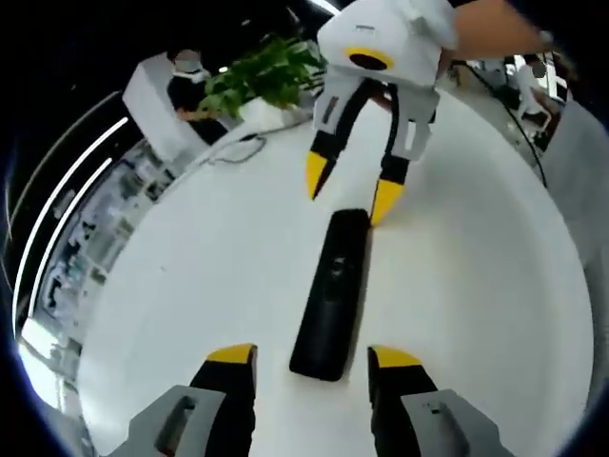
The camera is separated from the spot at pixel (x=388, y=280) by 15.3 cm.
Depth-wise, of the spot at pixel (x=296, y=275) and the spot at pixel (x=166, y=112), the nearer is the spot at pixel (x=296, y=275).
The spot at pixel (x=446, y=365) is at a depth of 9.6 cm.
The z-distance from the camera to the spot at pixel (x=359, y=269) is 15.7 cm.
